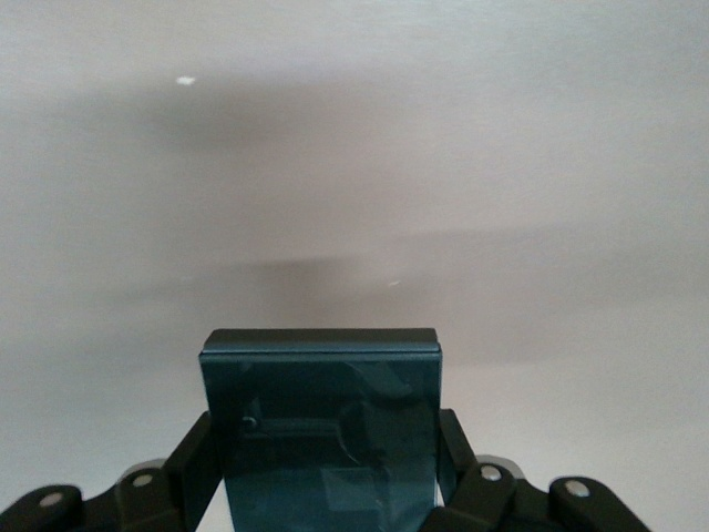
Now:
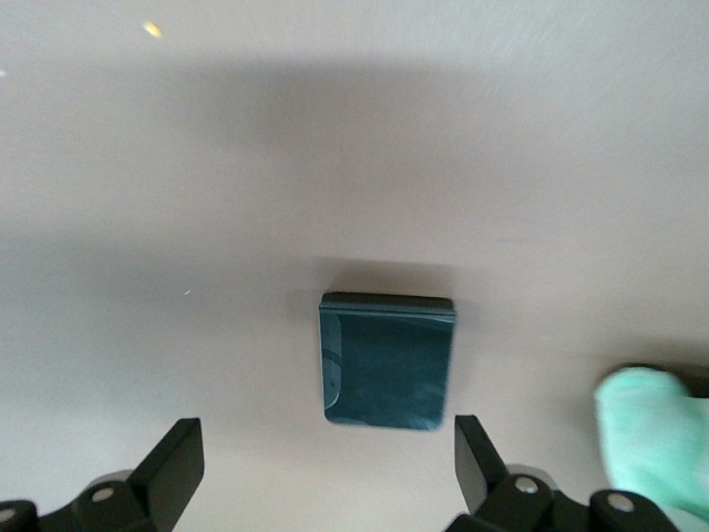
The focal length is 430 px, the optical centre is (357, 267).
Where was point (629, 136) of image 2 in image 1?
out of view
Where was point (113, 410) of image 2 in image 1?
hidden
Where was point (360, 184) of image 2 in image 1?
[590, 123]
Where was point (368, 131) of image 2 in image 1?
[602, 62]
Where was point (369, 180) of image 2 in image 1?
[600, 116]
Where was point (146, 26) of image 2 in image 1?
out of view
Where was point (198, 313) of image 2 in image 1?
[405, 306]
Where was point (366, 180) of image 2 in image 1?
[596, 116]
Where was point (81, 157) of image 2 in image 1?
[275, 160]
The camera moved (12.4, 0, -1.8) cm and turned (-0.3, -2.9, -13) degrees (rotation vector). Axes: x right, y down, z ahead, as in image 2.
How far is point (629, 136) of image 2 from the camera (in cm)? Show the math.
In image 1: out of view, so can't triangulate
Depth ≈ 17.7 cm
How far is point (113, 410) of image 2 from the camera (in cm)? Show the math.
In image 1: hidden, so can't triangulate
Depth ≈ 29.4 cm
